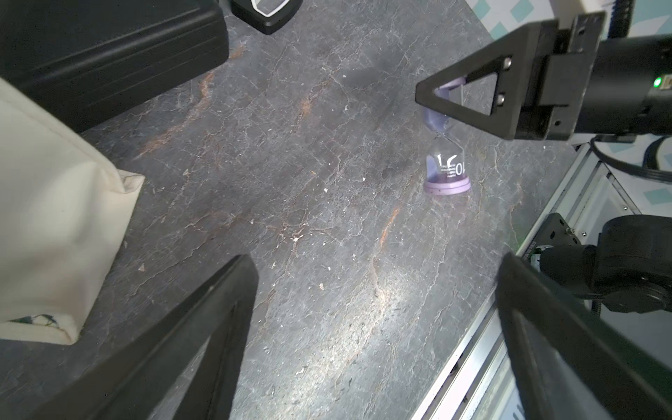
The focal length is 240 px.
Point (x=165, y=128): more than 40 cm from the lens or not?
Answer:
No.
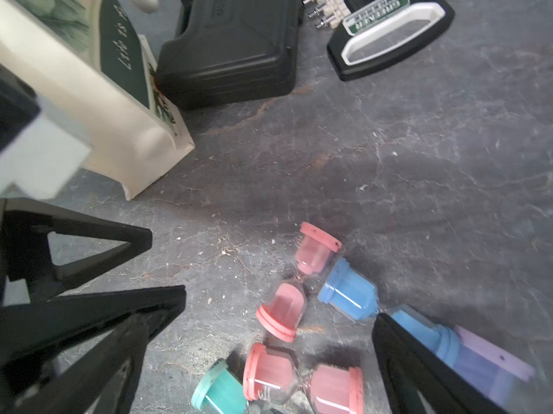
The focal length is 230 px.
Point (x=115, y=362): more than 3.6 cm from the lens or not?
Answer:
Yes.
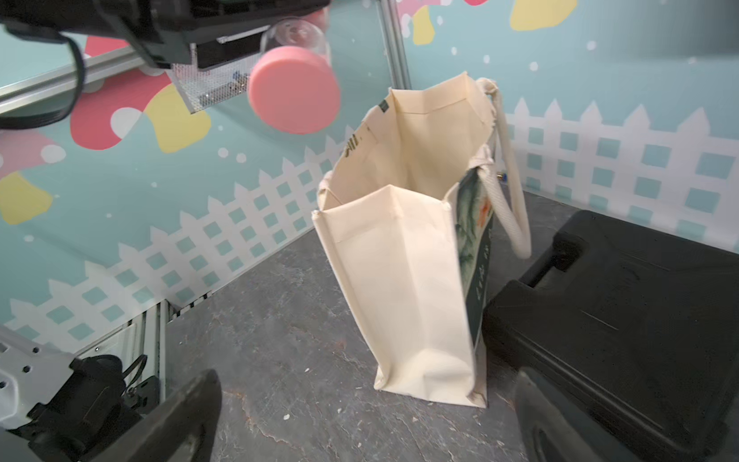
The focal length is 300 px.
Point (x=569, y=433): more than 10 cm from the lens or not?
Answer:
No.
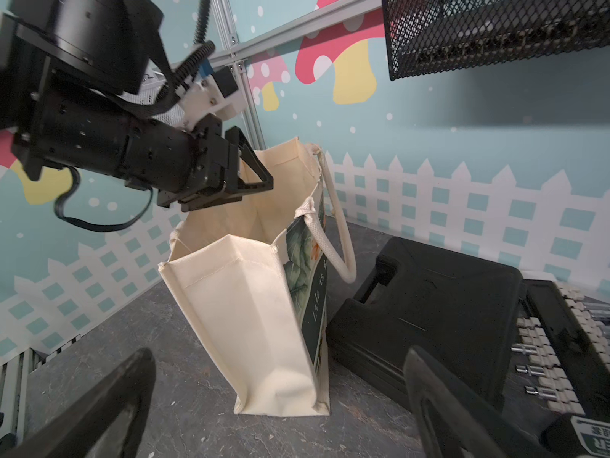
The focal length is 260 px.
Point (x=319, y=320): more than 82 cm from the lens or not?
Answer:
No.
